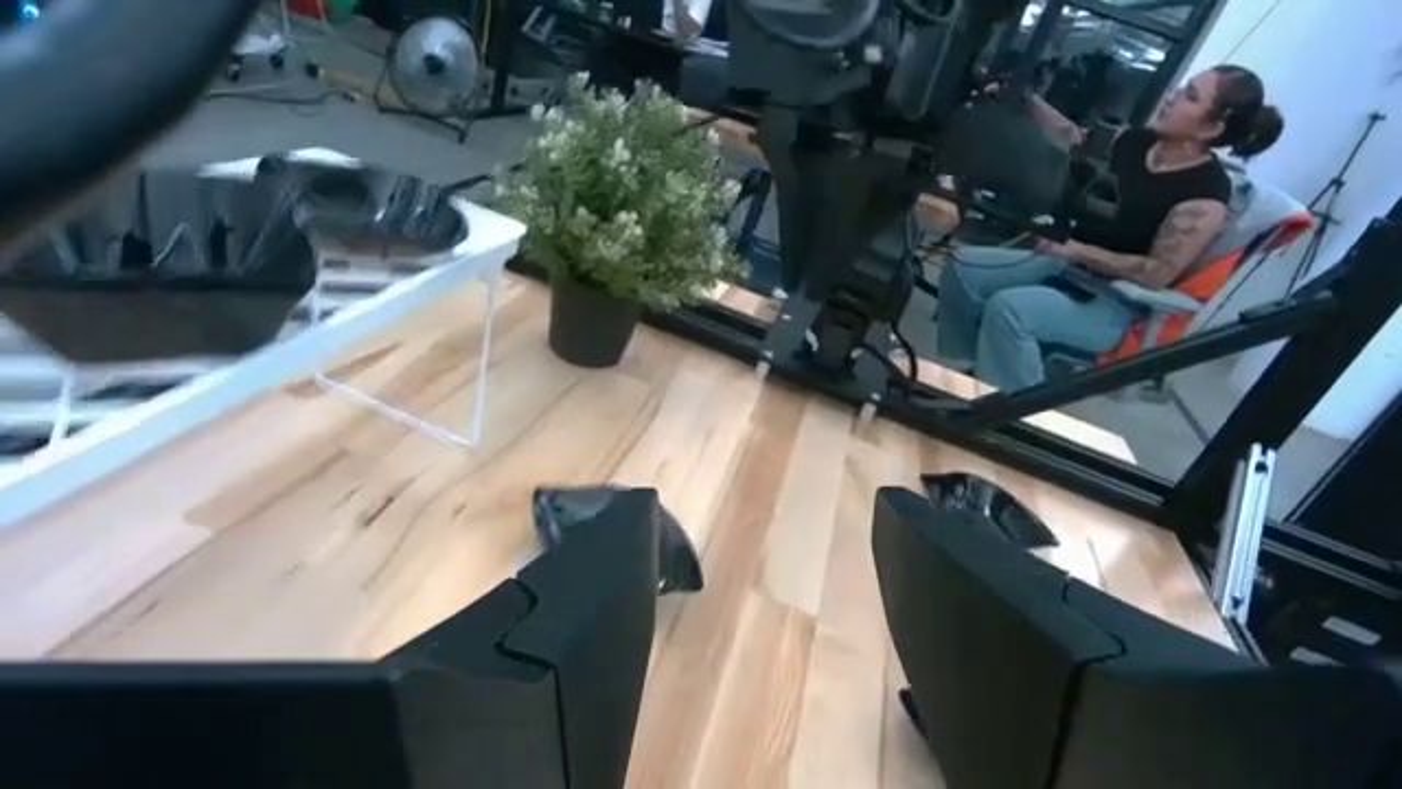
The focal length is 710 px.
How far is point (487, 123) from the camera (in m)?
4.111
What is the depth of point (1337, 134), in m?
2.783
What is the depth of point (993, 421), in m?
0.661
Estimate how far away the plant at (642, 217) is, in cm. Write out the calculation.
True size ~ 17.3 cm
Edges: (539, 115), (708, 283)
Size in pixels = sqrt((708 - 539)**2 + (283 - 115)**2) = 238 px
Distance = focal length * true size / size in pixels = 710 * 17.3 / 238 = 51.6 cm
